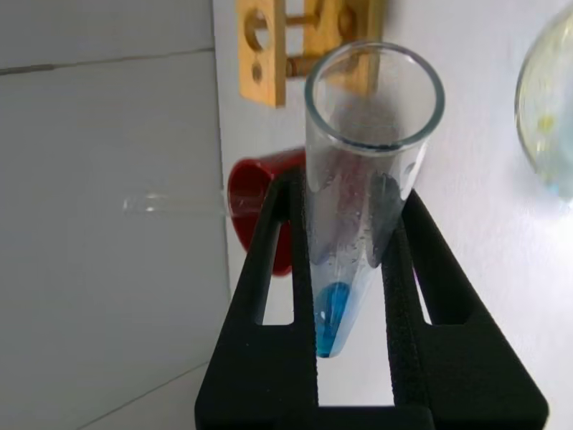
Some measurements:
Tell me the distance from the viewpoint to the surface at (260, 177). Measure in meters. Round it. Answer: 0.33m
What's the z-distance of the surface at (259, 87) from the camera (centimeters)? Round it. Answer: 27cm
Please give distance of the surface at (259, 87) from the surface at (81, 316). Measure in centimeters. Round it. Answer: 37cm
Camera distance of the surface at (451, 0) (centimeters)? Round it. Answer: 25cm
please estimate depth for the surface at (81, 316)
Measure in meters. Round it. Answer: 0.51m
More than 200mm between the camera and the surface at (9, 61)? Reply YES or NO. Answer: YES
